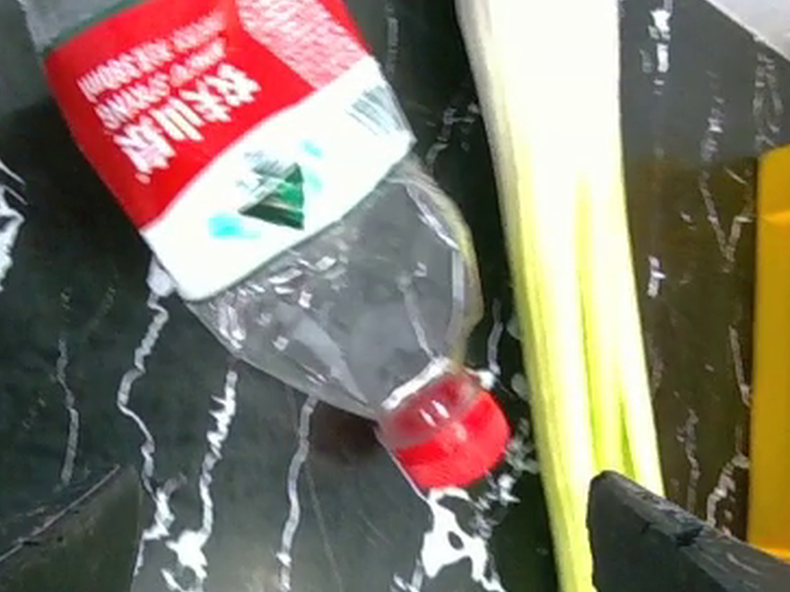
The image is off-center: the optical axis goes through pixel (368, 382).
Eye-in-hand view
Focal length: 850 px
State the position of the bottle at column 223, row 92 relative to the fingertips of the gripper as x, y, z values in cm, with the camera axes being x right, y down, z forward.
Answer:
-2.9, -8.2, 3.3
